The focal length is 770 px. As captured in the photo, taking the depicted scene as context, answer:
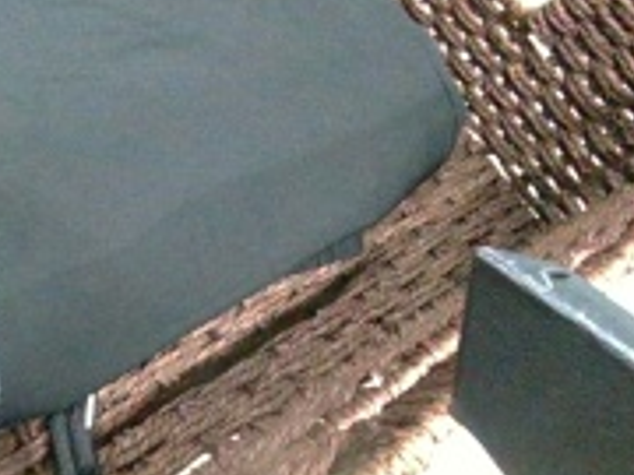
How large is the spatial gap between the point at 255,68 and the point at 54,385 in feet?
0.466

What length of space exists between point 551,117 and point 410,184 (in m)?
0.088

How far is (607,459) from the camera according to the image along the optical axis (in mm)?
80

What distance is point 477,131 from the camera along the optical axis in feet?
1.294

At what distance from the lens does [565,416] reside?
8.5 centimetres

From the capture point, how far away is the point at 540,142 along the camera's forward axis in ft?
1.235

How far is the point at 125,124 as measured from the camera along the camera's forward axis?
0.797ft

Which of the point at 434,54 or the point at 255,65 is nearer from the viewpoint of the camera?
the point at 255,65

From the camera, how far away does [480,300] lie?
9.9cm

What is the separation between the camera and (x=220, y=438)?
0.264m

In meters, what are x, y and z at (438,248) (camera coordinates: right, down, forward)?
(0.052, 0.005, 0.359)

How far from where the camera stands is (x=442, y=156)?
0.335 metres

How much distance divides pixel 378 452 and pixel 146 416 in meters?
0.119

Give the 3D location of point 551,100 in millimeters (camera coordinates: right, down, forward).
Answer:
(100, -60, 363)

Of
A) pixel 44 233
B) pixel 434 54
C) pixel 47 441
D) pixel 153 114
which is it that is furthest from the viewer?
pixel 434 54

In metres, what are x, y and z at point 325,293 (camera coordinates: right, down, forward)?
(0.002, 0.023, 0.316)

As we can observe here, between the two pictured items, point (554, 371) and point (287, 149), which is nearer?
point (554, 371)

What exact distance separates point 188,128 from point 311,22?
0.083m

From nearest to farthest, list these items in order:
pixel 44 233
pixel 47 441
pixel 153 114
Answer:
pixel 44 233
pixel 47 441
pixel 153 114

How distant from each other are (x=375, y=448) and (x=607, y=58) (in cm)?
23.9

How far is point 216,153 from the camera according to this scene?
259 mm

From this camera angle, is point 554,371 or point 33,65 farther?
point 33,65

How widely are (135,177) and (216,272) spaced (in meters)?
0.040
